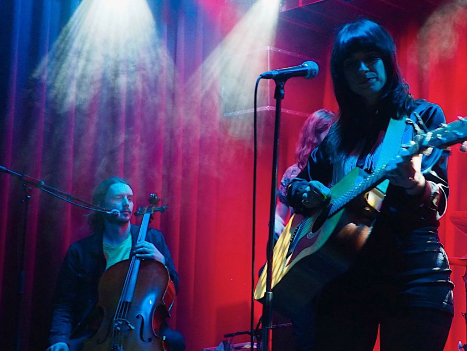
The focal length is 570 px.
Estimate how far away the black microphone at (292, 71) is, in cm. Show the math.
Edge pixels: (259, 75), (319, 69)
Real size across the line of sight ~ 23.9 cm
Size in the image = sqrt((319 - 259)**2 + (75 - 69)**2) = 60 px
Distance from the camera = focal length * real size / size in the image = 570 * 23.9 / 60 = 227.1 cm
